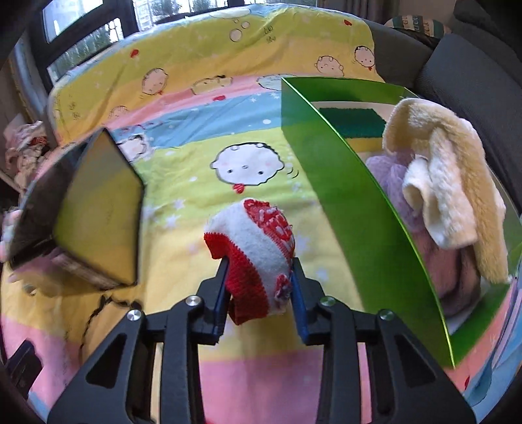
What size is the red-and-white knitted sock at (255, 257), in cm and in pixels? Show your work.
Actual size ≈ 6.6 cm
Endpoints: (237, 202), (274, 314)
Size in the image = √((274 - 237)² + (314 - 202)²) = 118 px
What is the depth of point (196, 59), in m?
0.343
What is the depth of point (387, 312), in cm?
6.7
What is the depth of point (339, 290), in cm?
12.8
